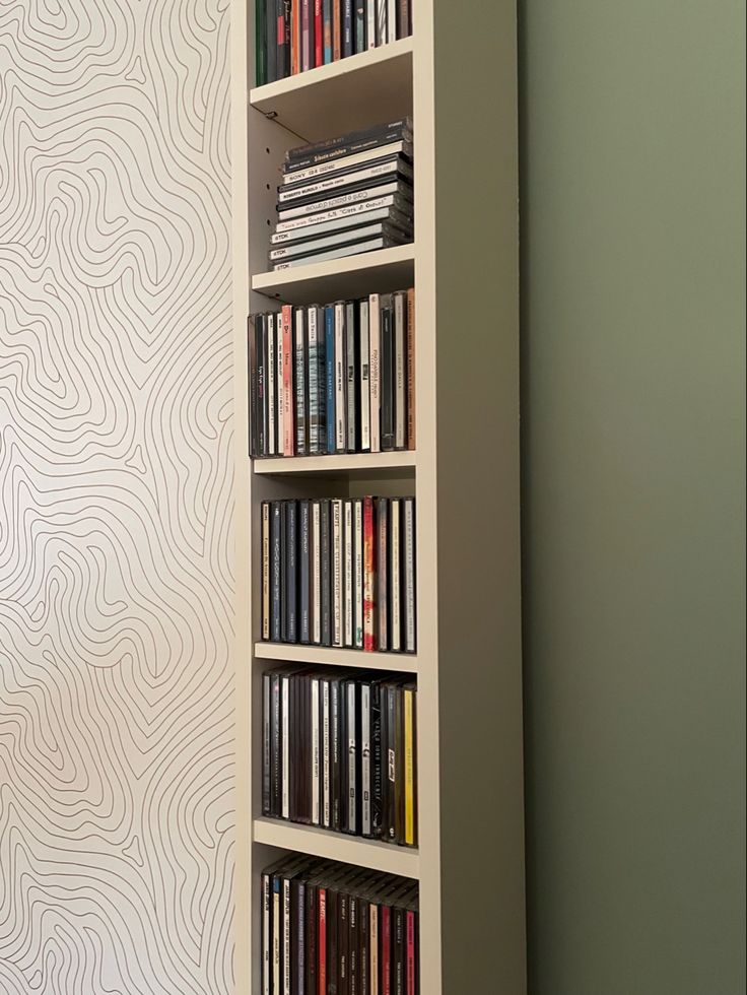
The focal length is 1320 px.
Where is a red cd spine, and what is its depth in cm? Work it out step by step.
Pixel: (367, 575)
Edge pixels: (367, 498), (369, 650)
Size in the image = sqrt((369 - 367)**2 + (650 - 498)**2) = 152 px
Physical size ~ 12.4 cm
Depth = focal length * physical size / size in the image = 1320 * 12.4 / 152 = 107.7 cm
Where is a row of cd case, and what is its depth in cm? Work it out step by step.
Pixel: (340, 572)
Edge pixels: (263, 531), (415, 614)
Size in the image = sqrt((415 - 263)**2 + (614 - 531)**2) = 173 px
Physical size ~ 14.4 cm
Depth = focal length * physical size / size in the image = 1320 * 14.4 / 173 = 109.9 cm
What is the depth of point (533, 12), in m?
1.187
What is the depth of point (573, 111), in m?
1.171
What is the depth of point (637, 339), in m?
1.140
